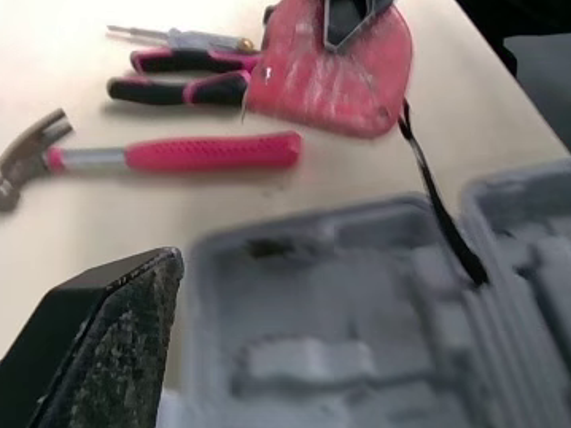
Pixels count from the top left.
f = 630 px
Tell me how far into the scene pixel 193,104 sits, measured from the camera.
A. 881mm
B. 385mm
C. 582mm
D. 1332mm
B. 385mm
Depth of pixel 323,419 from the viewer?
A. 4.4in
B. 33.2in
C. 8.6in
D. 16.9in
C. 8.6in
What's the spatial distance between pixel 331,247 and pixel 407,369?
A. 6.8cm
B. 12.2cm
A. 6.8cm
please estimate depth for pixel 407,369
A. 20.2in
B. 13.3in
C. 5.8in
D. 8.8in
D. 8.8in
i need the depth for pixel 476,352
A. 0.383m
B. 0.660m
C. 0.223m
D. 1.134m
C. 0.223m
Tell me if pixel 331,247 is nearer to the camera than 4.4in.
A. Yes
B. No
B. No
